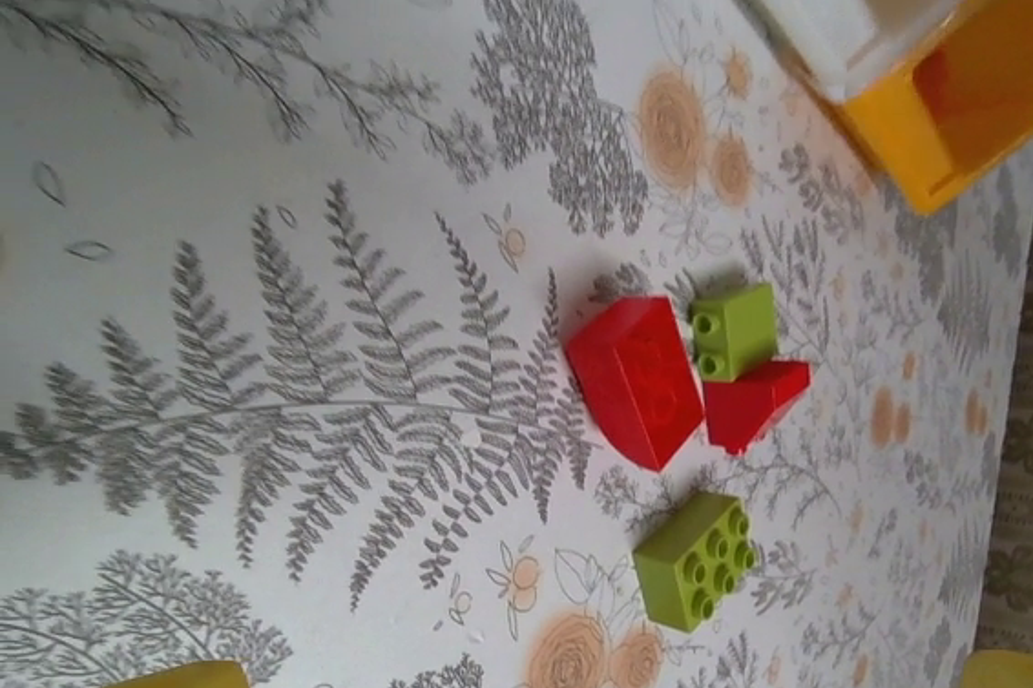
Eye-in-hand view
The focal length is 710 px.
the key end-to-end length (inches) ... No key in this image
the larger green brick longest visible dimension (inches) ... 2
